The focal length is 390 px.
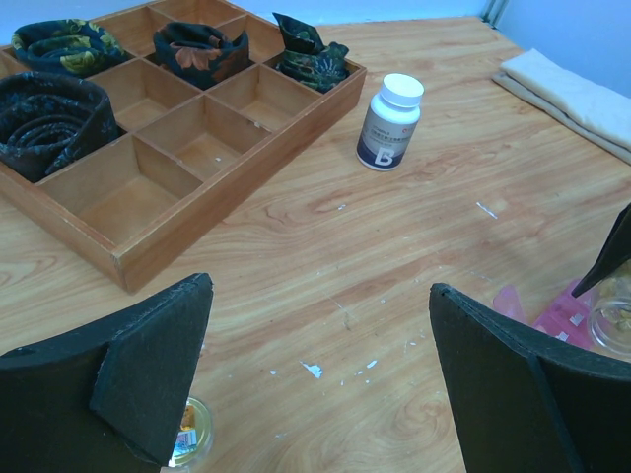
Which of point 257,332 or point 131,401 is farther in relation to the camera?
point 257,332

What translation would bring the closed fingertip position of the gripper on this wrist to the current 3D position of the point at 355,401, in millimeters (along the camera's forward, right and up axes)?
(108, 23, -90)

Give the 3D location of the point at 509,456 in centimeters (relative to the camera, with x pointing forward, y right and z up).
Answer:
(8.6, 4.2, -4.9)

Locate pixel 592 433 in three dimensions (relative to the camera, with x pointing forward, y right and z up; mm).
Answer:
(61, 43, -31)

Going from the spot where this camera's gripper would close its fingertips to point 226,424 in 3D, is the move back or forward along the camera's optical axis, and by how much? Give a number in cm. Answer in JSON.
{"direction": "forward", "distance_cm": 8.7}

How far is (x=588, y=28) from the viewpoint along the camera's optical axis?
2.218 ft

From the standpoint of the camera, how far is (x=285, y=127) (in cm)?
34.8

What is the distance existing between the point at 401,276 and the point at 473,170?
0.188m

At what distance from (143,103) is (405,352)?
0.359 meters

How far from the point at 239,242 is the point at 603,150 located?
51.1 centimetres

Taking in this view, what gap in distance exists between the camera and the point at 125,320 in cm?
9.5

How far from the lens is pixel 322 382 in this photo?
262mm

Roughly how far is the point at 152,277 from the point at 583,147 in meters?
0.552

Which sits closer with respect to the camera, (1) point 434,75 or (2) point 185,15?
(2) point 185,15

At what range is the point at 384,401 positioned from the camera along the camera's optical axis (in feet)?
0.855

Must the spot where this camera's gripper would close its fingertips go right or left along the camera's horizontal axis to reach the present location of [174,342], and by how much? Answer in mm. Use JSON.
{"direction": "left", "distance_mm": 43}

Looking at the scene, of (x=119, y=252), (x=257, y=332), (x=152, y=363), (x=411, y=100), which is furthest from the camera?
(x=411, y=100)

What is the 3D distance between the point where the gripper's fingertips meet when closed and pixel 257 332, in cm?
14.3

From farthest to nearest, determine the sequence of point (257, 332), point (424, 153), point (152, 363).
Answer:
point (424, 153) > point (257, 332) > point (152, 363)

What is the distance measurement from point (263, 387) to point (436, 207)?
0.801ft

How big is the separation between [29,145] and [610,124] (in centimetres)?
66.7

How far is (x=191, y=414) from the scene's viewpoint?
0.234 m

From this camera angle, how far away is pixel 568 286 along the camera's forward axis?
1.081ft

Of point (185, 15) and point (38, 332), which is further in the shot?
point (185, 15)

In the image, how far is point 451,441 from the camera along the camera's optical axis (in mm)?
251

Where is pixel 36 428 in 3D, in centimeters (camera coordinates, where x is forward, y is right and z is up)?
(6.2, -4.6, -3.0)

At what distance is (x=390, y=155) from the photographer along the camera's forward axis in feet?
1.286
